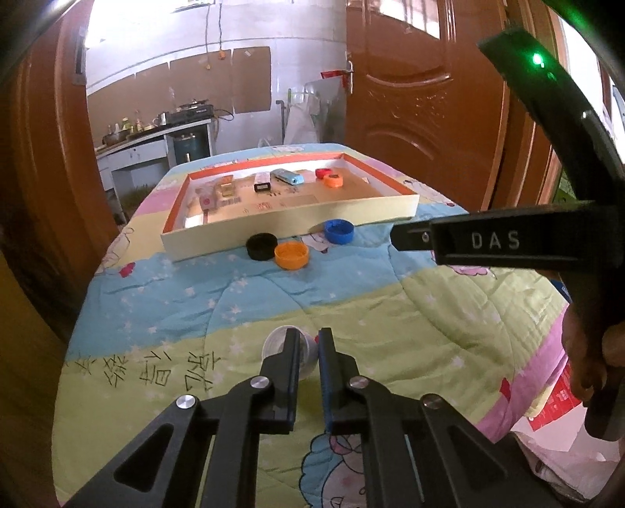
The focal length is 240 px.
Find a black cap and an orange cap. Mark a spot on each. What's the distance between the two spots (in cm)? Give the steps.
Black cap: at (261, 246), depth ≈ 22.5 cm
Orange cap: at (291, 255), depth ≈ 21.7 cm
Difference across the image ≈ 3.1 cm
Depth difference = 22.5 - 21.7 = 0.8 cm
Straight-line distance = sqrt(difference across the image^2 + depth difference^2) = sqrt(3.1^2 + 0.8^2) = 3.2 cm
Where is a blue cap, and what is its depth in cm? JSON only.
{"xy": [338, 231], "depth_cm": 25.5}
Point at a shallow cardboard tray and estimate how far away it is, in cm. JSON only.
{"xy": [289, 229], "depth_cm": 24.5}
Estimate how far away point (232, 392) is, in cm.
7.1
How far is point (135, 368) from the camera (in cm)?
12.5
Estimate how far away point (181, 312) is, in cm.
16.9
